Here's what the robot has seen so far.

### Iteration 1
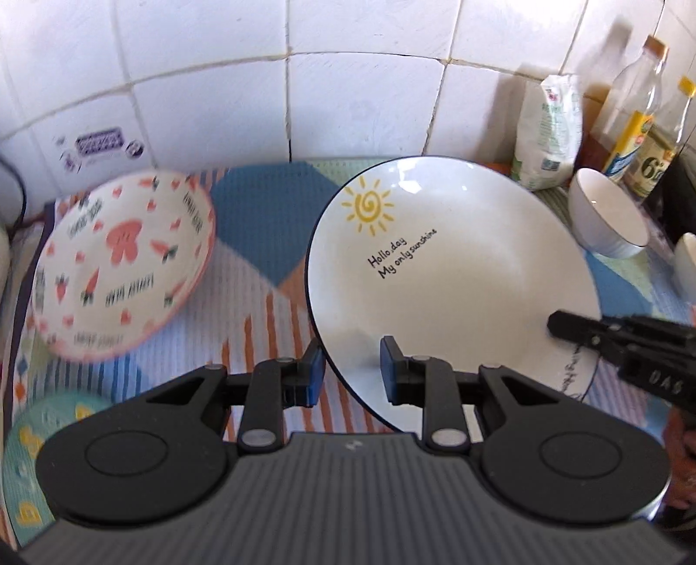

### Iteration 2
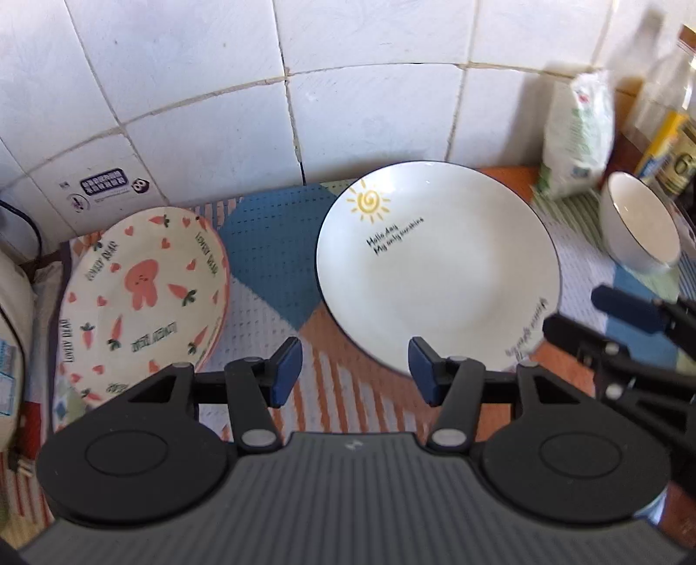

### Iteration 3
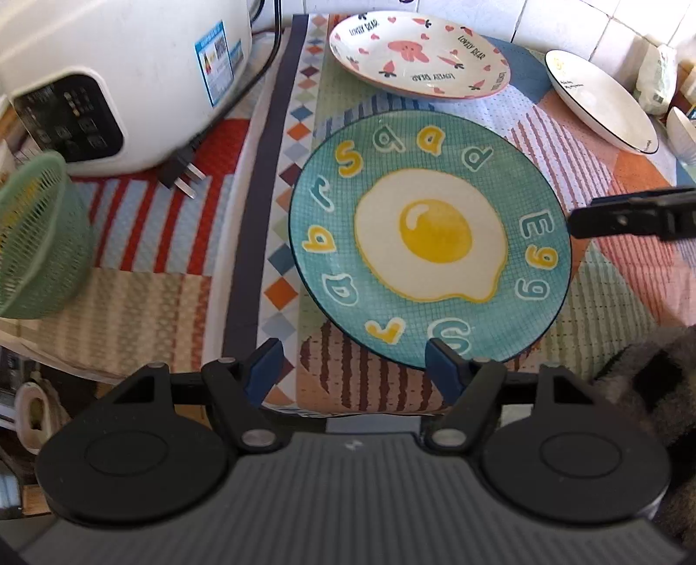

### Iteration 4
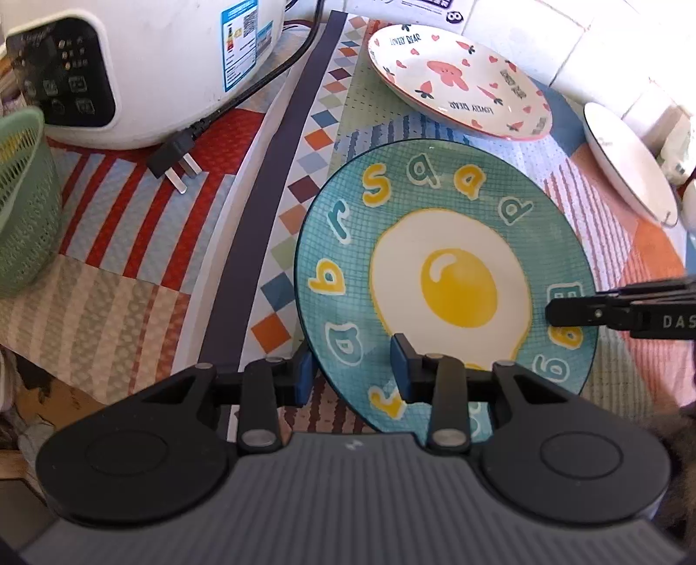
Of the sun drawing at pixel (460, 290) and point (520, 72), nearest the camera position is the sun drawing at pixel (460, 290).
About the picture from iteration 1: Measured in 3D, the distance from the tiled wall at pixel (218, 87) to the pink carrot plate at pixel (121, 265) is 7.3 inches.
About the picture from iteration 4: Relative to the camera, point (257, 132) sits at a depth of 9.1 inches.
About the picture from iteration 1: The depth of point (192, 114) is 10.4 inches.
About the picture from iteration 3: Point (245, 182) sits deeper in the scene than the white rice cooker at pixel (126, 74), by 4.0 inches.
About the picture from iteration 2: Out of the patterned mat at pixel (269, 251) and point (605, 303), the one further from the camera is the patterned mat at pixel (269, 251).
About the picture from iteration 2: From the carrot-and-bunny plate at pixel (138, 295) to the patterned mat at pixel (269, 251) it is 5.5 inches.
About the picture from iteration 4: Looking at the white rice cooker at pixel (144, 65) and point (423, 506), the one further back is the white rice cooker at pixel (144, 65).
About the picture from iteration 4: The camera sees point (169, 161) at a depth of 7.2 inches.
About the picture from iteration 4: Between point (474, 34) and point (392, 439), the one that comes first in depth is point (392, 439).
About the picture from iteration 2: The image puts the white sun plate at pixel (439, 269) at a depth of 10.3 inches.
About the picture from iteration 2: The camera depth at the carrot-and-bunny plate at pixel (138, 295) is 10.4 inches.
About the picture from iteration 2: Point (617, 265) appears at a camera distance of 10.5 inches.
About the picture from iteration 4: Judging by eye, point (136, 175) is 7.9 inches from the camera.
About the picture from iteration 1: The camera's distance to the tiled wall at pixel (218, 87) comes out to 9.8 inches.
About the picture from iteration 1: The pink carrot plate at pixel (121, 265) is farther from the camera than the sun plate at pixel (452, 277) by 1.9 inches.
